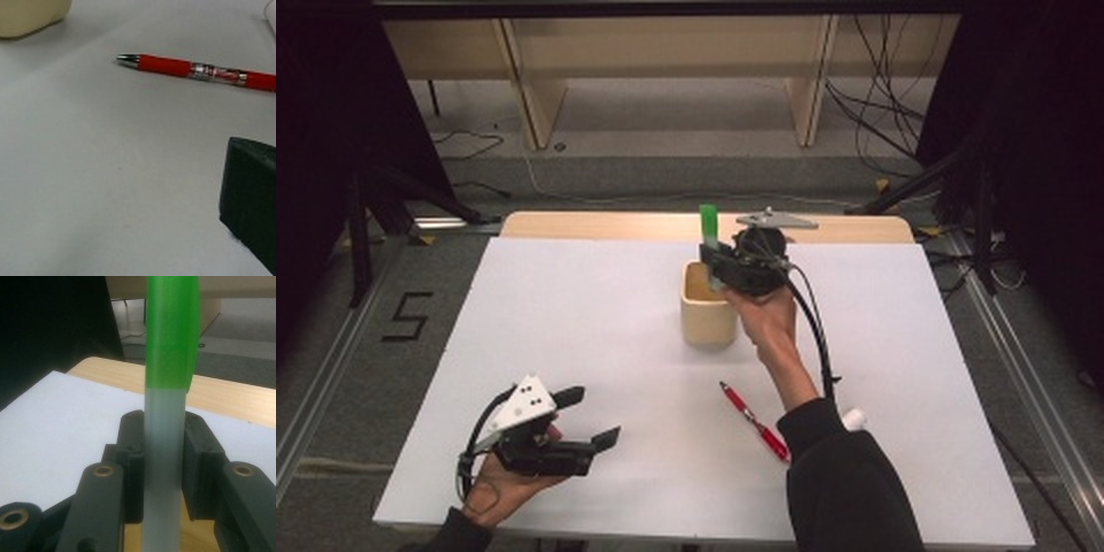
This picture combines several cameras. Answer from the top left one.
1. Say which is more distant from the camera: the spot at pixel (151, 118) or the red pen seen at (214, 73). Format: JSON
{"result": "red pen seen at (214, 73)"}
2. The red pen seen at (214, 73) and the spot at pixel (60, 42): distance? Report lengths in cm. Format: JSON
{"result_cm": 12.2}
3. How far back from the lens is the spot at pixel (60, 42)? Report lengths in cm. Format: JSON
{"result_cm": 28.7}
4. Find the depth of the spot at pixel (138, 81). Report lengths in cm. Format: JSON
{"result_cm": 27.5}
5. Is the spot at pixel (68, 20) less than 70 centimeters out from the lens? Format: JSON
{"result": true}
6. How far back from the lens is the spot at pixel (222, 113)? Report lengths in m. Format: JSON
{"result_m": 0.273}
